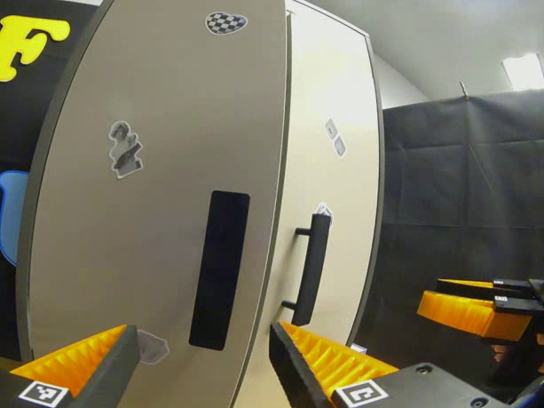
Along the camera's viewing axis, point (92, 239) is 25.1cm out.
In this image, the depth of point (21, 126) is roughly 54.0cm.
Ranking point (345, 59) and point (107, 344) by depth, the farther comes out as point (345, 59).
